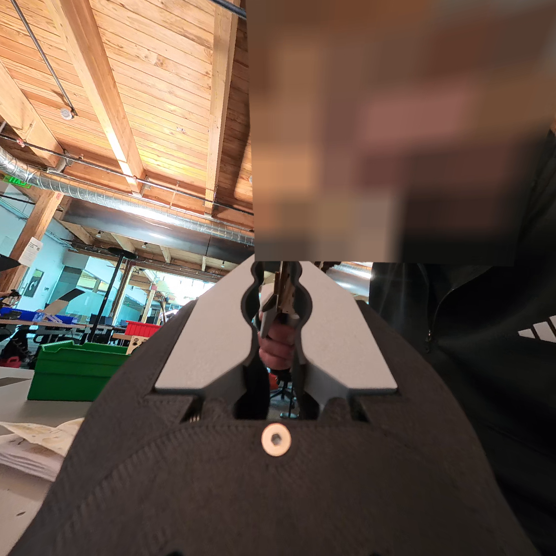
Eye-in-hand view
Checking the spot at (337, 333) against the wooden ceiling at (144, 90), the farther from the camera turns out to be the wooden ceiling at (144, 90).
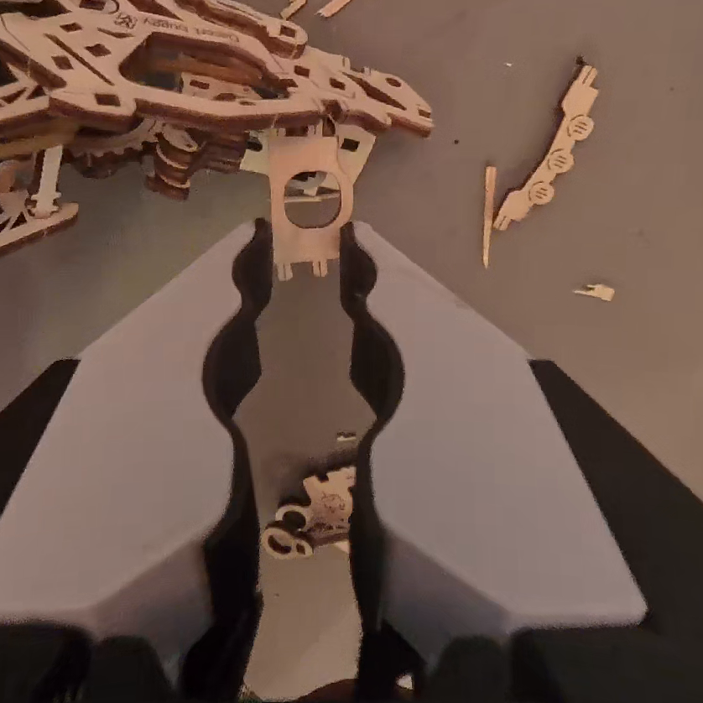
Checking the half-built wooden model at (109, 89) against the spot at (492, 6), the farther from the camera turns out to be the spot at (492, 6).
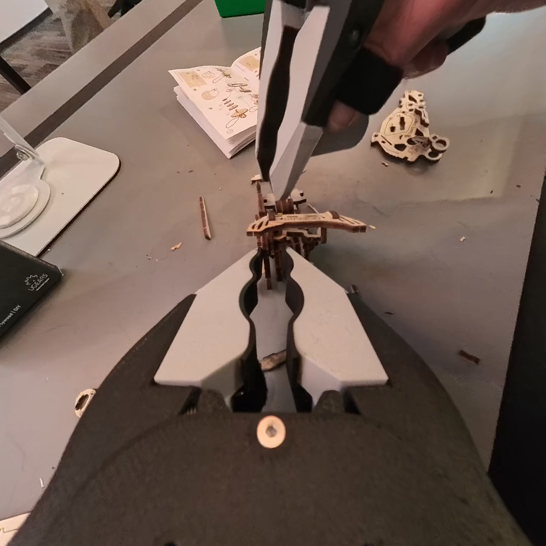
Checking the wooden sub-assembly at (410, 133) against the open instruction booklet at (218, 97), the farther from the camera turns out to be the open instruction booklet.
